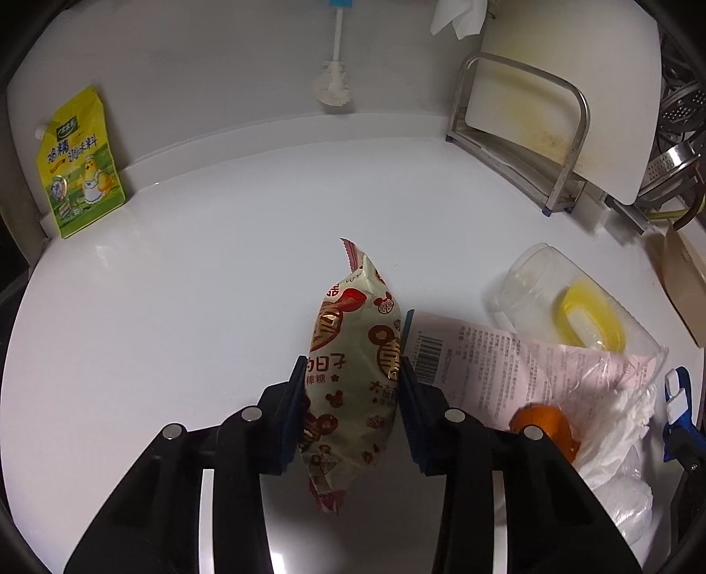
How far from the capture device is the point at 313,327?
151 millimetres

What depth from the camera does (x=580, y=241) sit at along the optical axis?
238 millimetres

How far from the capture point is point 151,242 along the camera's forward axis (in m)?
0.192

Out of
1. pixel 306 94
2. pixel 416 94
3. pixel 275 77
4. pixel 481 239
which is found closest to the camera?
pixel 481 239

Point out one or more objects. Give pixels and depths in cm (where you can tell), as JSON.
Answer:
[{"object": "metal rack", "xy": [582, 111]}, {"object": "yellow-green seasoning pouch", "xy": [79, 163]}, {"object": "yellow lid", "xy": [591, 318]}, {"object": "clear plastic cup", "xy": [542, 282]}, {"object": "pink leaflet", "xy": [507, 353], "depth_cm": 12.9}, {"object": "cream snack wrapper", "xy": [353, 335], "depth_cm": 11.2}]

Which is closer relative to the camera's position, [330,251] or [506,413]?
[506,413]

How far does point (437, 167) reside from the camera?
0.300 m

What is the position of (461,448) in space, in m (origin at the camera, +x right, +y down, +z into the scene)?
(0.030, 0.042, 0.062)

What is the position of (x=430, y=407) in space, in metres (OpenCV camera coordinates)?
(0.026, 0.038, 0.083)

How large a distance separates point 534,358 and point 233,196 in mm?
279

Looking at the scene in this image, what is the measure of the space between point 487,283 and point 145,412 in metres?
0.239

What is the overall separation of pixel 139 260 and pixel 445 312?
244 millimetres

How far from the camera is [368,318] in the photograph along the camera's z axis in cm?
11.8

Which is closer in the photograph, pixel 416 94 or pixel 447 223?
pixel 447 223

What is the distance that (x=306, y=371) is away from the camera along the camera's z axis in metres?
0.105

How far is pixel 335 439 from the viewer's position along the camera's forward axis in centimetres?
8.7

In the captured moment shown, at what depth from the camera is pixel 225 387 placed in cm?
12.5

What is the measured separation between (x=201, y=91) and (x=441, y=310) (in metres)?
0.343
